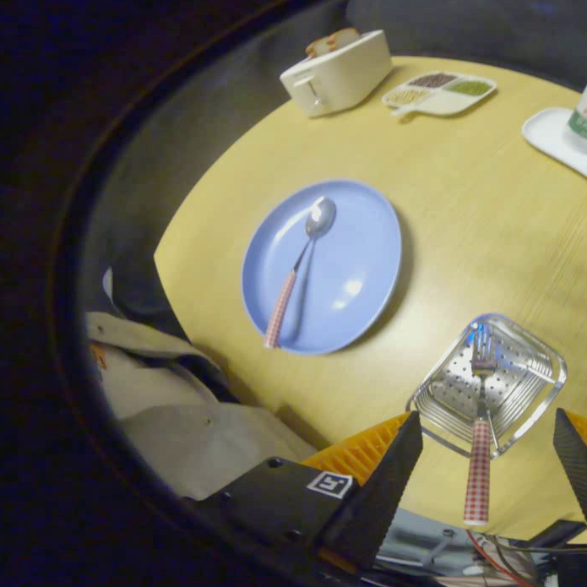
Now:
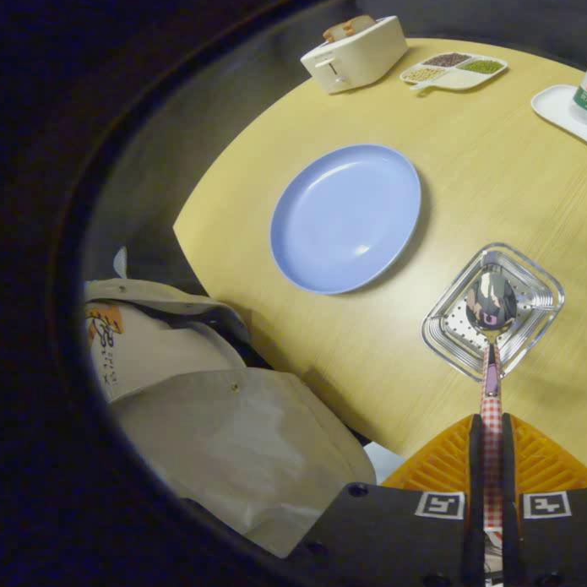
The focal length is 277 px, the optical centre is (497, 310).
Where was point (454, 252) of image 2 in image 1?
[442, 308]
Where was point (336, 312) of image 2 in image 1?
[317, 371]
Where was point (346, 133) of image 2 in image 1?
[323, 165]
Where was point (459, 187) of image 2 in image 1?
[445, 230]
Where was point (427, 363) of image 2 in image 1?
hidden
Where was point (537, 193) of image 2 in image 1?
[531, 236]
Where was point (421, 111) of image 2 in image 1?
[403, 139]
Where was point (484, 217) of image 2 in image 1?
[473, 265]
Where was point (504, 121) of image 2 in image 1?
[493, 151]
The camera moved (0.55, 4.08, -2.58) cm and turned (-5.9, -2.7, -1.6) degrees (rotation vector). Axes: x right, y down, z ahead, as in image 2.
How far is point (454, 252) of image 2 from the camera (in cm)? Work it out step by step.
In image 1: (442, 308)
Lens distortion: too large to triangulate
Depth by eye ≈ 30.6 cm
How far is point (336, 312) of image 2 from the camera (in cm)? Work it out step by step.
In image 1: (317, 371)
Lens distortion: too large to triangulate
Depth by eye ≈ 30.2 cm
